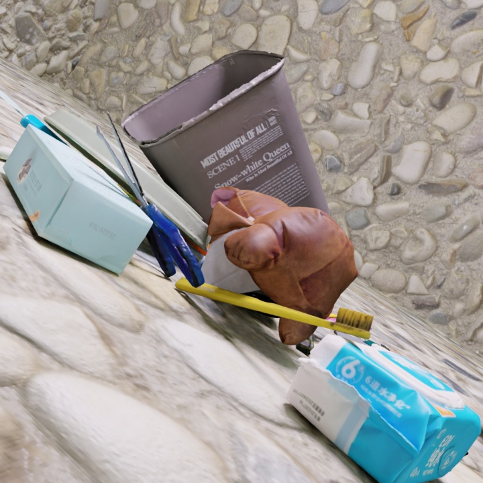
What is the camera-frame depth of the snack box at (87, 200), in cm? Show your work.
Edge pixels: (6, 159), (138, 247)
Physical span parallel to the image plane ≈ 13.2 cm
Span in pixels = √((138 − 6)² + (247 − 159)²) = 159 px
Focal length ≈ 620 px
Depth = focal length × physical span / span in pixels = 620 × 13.2 / 159 = 51.5 cm
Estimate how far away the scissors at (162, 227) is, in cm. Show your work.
Edge pixels: (109, 119), (193, 286)
Physical span parallel to the image plane ≈ 15.1 cm
Span in pixels = √((193 − 109)² + (286 − 119)²) = 187 px
Depth = focal length × physical span / span in pixels = 620 × 15.1 / 187 = 50.1 cm
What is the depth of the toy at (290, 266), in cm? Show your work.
Edge pixels: (211, 195), (338, 298)
Physical span parallel to the image plane ≈ 15.2 cm
Span in pixels = √((338 − 211)² + (298 − 195)²) = 164 px
Depth = focal length × physical span / span in pixels = 620 × 15.2 / 164 = 57.5 cm
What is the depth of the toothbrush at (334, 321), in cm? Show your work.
Edge pixels: (179, 279), (370, 327)
Physical span parallel to the image plane ≈ 14.9 cm
Span in pixels = √((370 − 179)² + (327 − 279)²) = 197 px
Depth = focal length × physical span / span in pixels = 620 × 14.9 / 197 = 46.9 cm
